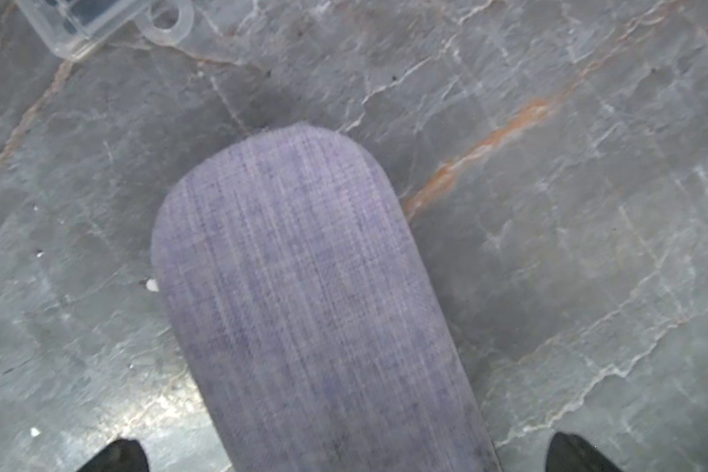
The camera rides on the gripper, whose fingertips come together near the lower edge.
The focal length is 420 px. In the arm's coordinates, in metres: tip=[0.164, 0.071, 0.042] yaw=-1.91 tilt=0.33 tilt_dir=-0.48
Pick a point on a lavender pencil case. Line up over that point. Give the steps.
Lavender pencil case: pixel (312, 300)
Spot straight below the gripper: (349, 456)
Error right in the image: about -0.008 m
Error up in the image: about 0.034 m
Image right, in the arm's axes = (cos(yaw), sin(yaw)) = (cos(-1.91), sin(-1.91)) = (-0.333, -0.943)
Image up, in the arm's axes = (-sin(yaw), cos(yaw)) = (0.943, -0.333)
Move = error right * image right + error up * image up = -0.008 * (-0.333, -0.943) + 0.034 * (0.943, -0.333) = (0.035, -0.004) m
New position = tip + move = (0.164, 0.071) + (0.035, -0.004) = (0.199, 0.067) m
Distance to move = sqrt(0.035^2 + (-0.004)^2) = 0.035 m
Lined up already (within 0.02 m)? 0.035 >= 0.02, so no
